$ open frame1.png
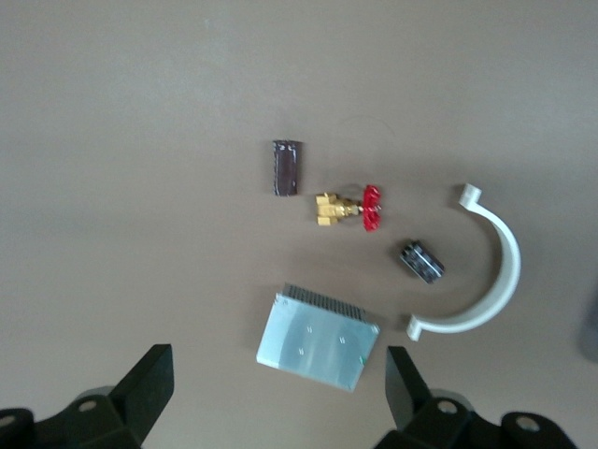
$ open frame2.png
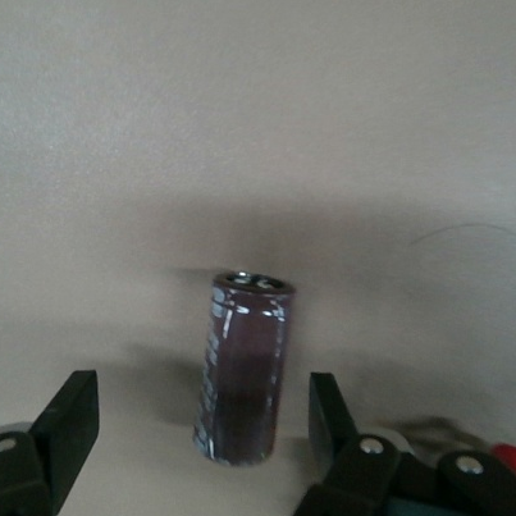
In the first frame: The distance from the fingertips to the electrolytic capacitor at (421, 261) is 30cm.
